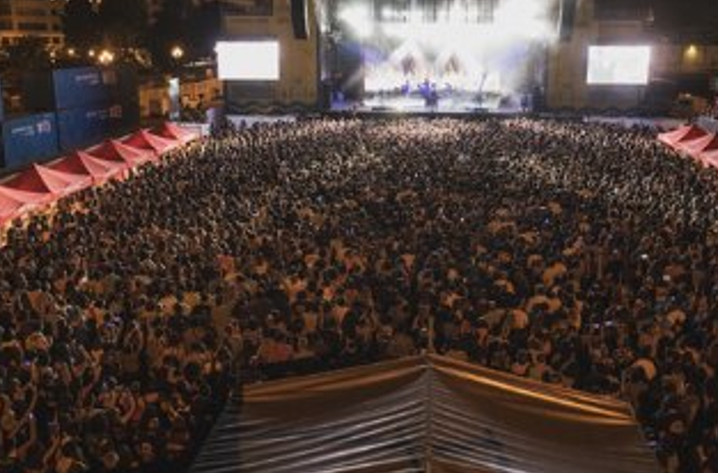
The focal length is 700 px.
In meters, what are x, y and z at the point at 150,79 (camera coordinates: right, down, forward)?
(-13.09, -10.10, 45.09)

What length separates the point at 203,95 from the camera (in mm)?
45516

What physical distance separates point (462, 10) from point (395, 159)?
2265cm

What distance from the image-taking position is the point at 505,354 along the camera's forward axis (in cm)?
802

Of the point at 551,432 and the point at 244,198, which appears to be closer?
the point at 551,432

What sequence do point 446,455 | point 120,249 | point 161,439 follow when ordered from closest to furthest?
point 446,455
point 161,439
point 120,249

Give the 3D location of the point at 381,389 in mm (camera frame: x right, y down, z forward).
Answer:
(184, 1069, 5184)

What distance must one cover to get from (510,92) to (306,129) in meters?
16.5

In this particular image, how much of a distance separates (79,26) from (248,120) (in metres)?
38.3

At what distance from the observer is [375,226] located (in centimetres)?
1280

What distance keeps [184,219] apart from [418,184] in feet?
16.7

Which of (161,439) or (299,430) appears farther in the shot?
(161,439)

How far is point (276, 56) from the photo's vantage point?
111 ft

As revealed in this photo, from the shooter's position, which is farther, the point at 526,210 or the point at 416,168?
the point at 416,168

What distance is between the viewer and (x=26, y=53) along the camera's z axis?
5138 cm

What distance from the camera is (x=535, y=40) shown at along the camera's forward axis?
34.8 metres

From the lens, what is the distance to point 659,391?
703 centimetres

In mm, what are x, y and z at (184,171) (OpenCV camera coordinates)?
(-4242, -1681, 17757)

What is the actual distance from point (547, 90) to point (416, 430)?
3178 cm

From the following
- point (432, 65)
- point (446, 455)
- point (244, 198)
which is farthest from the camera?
point (432, 65)

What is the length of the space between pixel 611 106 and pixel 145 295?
2876 centimetres

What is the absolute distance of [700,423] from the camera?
6769mm

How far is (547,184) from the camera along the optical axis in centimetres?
1590
